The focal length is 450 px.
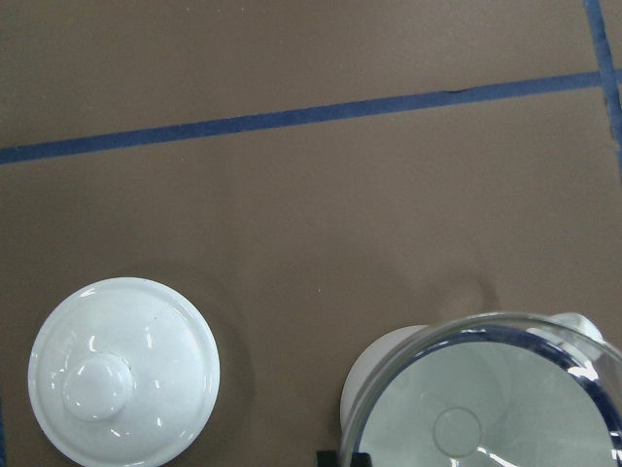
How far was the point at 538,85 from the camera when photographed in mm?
280

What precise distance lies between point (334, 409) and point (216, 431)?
0.071 m

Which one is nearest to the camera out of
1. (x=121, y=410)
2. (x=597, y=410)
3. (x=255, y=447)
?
(x=597, y=410)

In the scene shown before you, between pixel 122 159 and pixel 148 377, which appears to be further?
pixel 122 159

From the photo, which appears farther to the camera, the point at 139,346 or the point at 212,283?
the point at 212,283

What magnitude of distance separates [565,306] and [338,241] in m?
0.140

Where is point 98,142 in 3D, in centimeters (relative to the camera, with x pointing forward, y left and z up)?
(27.9, 13.1, 5.8)

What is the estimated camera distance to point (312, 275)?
271 mm

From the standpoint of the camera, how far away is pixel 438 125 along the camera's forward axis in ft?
0.914

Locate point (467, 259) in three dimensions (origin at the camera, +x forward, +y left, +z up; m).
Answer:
(0.271, -0.094, -0.014)

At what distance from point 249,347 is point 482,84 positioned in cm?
21.5

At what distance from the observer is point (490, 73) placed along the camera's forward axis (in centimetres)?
28.1

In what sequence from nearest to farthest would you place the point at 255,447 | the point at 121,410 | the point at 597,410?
the point at 597,410
the point at 121,410
the point at 255,447

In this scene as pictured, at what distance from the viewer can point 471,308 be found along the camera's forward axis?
269mm

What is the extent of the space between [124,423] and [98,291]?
0.073 metres

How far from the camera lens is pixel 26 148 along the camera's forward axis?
279 millimetres

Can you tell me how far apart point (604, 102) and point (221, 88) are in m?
0.238

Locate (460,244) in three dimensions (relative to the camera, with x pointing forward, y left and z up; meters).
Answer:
(0.272, -0.089, -0.005)

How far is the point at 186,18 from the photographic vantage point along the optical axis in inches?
11.23

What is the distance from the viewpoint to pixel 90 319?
249 mm

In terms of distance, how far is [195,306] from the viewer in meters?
0.271

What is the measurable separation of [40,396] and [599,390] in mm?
275

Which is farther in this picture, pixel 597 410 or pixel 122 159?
pixel 122 159
